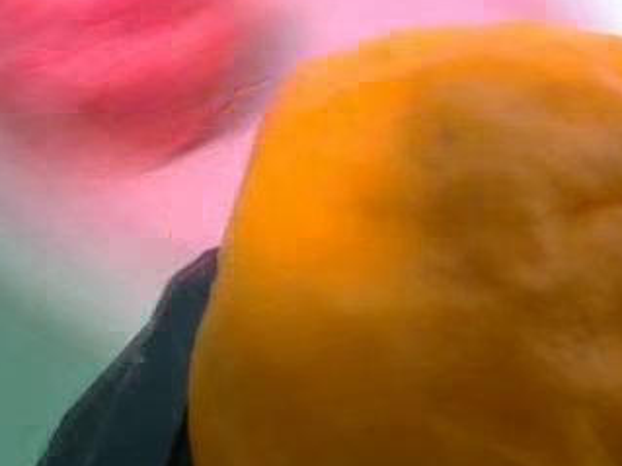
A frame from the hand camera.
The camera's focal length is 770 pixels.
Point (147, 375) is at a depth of 7.0 cm.
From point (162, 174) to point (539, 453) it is 17.6 cm.
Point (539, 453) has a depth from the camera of 5.3 cm.
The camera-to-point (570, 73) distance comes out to 6.0 cm.
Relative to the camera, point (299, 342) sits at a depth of 5.8 cm.
